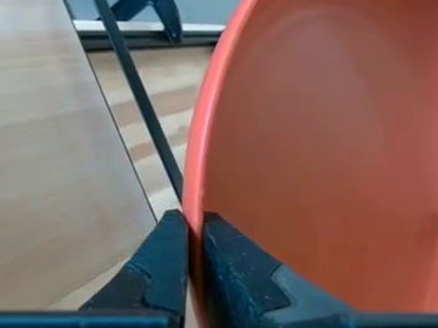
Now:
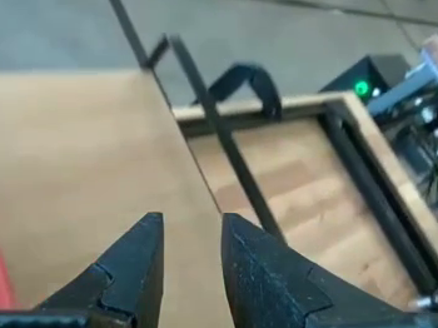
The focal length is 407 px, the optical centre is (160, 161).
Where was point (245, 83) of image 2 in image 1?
[149, 4]
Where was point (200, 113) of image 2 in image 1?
[100, 24]
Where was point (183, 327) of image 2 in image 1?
[68, 206]
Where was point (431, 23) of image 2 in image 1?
out of view
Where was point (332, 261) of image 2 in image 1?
hidden
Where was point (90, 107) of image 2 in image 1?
out of view
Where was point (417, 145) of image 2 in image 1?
hidden
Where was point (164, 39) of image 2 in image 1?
out of view
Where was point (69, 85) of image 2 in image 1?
out of view
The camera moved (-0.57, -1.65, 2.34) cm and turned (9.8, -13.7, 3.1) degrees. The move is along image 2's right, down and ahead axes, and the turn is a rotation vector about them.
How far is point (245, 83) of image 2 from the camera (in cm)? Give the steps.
In image 1: (149, 4)
Lens distortion: small
Corrected for the turn = (149, 4) rotated by (-9.8, 13.7, -3.1) degrees = (239, 76)
Disparity in y = 76 - 83 = -7 px, too small to triangulate
Depth by eye ≈ 58.4 cm
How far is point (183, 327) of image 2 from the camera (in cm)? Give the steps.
In image 1: (68, 206)
Lens distortion: small
Corrected for the turn = (68, 206) rotated by (-9.8, 13.7, -3.1) degrees = (170, 279)
Disparity in y = 279 - 327 = -48 px
Pixels from centre = 279 - 161 = 118 px
Depth = (focal length * move down - pixels from centre * move ahead) / disparity = (407 * (-1.65) - 118 * 2.34) / (-48) = (-671.55 - 276.12) / (-48) = -947.67 / (-48) = 19.7 cm
